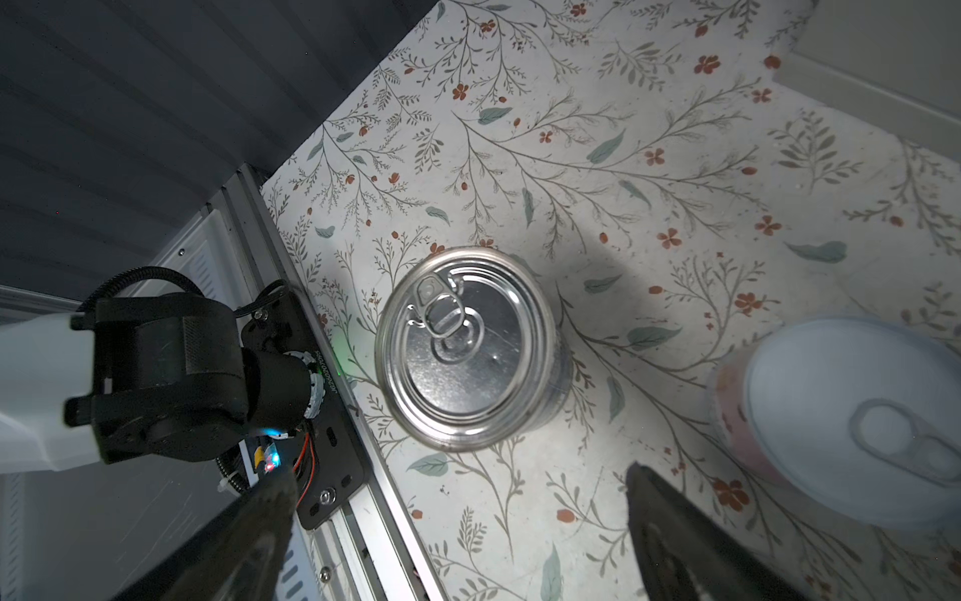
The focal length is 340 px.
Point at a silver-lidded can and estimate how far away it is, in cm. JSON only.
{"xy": [472, 355], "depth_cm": 14.7}
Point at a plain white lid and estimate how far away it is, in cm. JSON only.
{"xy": [829, 364], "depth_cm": 14.1}
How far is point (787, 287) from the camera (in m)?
0.20
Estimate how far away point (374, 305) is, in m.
0.31
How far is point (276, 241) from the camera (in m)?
0.38
